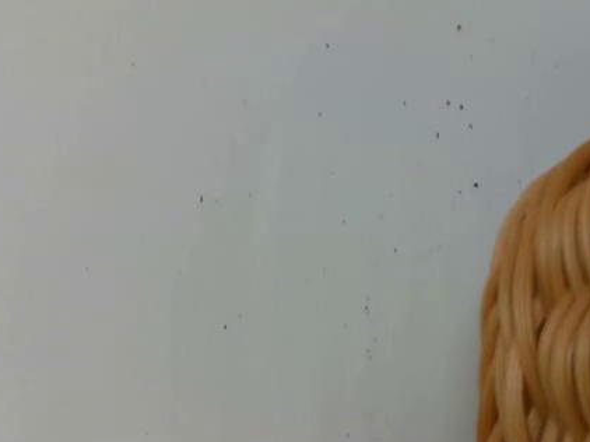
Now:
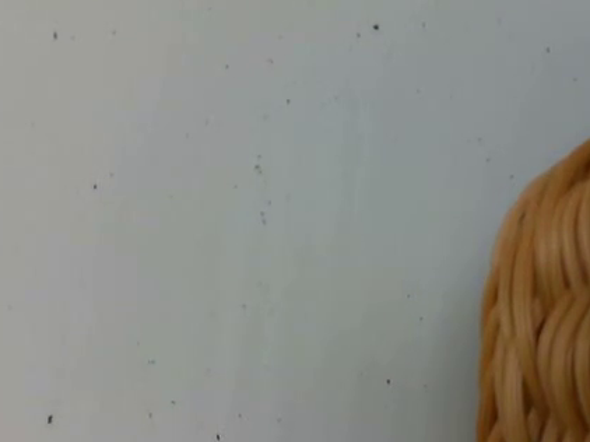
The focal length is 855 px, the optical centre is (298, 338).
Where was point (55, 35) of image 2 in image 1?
[201, 197]
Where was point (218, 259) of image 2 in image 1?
[330, 392]
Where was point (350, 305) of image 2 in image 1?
[448, 437]
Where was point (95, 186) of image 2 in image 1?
[226, 326]
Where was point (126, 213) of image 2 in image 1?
[251, 349]
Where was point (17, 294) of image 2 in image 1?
[154, 421]
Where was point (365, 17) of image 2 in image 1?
[468, 177]
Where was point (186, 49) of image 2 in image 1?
[310, 207]
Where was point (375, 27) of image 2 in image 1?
[477, 185]
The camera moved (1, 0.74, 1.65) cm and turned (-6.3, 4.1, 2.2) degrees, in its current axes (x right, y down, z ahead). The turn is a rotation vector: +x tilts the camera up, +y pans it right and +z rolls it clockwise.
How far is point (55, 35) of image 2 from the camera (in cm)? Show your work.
Match in image 1: (201, 197)
Lens distortion: small
Without the rotation = (201, 197) rotated by (6.3, -4.1, -2.2) degrees = (128, 101)
Shift in x = 128 - 55 = 73 px
Pixels from centre = 128 - 298 = -170 px
Depth = (focal length * move right - pixels from centre * move ahead) / shift = (855 * 1 - (-170) * 1.65) / 73 = (855 - (-280.5)) / 73 = 1135.5 / 73 = 15.6 cm
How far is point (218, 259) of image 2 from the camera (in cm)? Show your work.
Match in image 1: (330, 392)
Lens distortion: small
Without the rotation = (330, 392) rotated by (6.3, -4.1, -2.2) degrees = (269, 298)
Shift in x = 269 - 218 = 51 px
Pixels from centre = 269 - 298 = -29 px
Depth = (focal length * move right - pixels from centre * move ahead) / shift = (855 * 1 - (-29) * 1.65) / 51 = (855 - (-47.85)) / 51 = 902.85 / 51 = 17.7 cm
